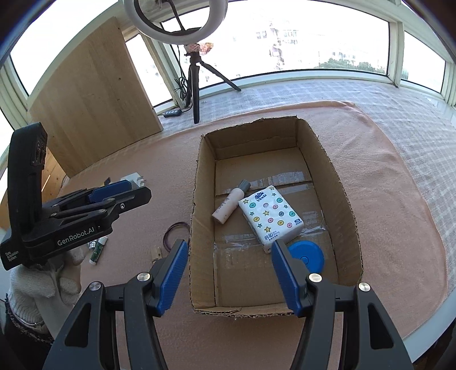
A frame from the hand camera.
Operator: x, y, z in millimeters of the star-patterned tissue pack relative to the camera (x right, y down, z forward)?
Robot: (50, 24, 202)
